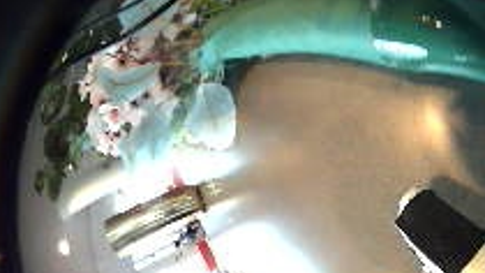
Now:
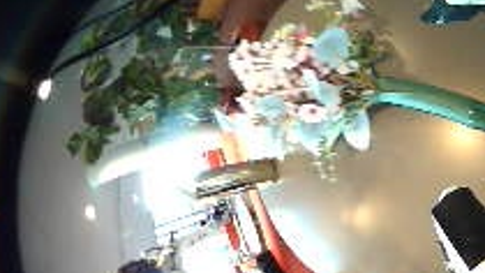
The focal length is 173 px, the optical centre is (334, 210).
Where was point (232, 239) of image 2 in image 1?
[207, 259]
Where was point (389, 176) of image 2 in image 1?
[319, 230]
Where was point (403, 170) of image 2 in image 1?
[344, 219]
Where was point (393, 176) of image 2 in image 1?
[327, 231]
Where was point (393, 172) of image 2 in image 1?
[325, 222]
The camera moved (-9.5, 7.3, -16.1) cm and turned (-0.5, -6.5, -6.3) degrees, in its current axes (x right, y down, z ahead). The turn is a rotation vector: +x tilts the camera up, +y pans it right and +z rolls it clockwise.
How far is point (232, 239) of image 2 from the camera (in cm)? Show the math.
Same point in image 1: (207, 259)
Lens distortion: too large to triangulate
Estimated depth: about 354.5 cm
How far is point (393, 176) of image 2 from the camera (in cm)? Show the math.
Same point in image 1: (327, 231)
Lens distortion: small
Corrected for the turn = (327, 231) rotated by (0.5, 6.5, 6.3) degrees = (344, 230)
Disparity in y = 230 - 176 = 54 px
Pixels from centre = 230 - 210 = 20 px
Depth = (focal length * move down - pixels from centre * move ahead) / disparity = (173 * 7.3 - 20 * (-16.1)) / 54 = (1262.9 - (-322)) / 54 = 1584.9 / 54 = 29.4 cm
